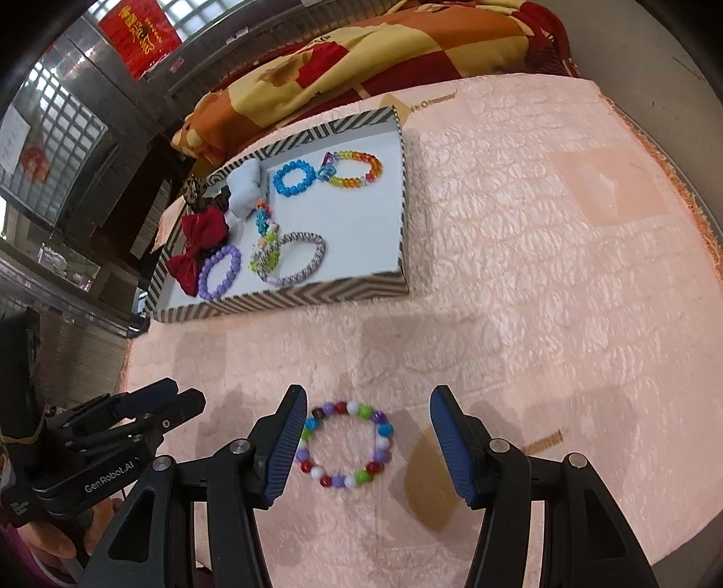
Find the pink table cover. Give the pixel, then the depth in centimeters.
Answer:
[520,281], 17.4 centimeters

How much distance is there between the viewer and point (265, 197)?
287 millimetres

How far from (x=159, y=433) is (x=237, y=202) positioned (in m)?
0.257

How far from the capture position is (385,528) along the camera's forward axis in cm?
14.6

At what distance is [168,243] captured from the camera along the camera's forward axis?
1.020ft

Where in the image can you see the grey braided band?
[296, 260]

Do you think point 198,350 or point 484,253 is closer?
point 484,253

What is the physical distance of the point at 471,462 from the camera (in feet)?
0.229

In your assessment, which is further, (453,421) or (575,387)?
(575,387)

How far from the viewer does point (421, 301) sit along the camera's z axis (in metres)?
0.194

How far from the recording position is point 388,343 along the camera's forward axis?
0.192 meters

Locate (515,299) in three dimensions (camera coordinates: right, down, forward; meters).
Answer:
(0.104, -0.014, 0.171)

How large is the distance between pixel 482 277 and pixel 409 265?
0.056 m

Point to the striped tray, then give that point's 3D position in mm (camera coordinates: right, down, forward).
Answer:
[289, 296], at (-56, -18, 203)

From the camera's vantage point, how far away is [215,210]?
27.4cm

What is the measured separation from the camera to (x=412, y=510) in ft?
0.479

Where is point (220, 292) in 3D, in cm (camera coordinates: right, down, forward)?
(-15.1, -2.9, 26.4)

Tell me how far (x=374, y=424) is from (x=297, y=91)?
419mm

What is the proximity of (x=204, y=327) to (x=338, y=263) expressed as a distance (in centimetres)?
16.6

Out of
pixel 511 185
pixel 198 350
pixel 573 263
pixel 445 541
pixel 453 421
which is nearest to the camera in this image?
pixel 453 421
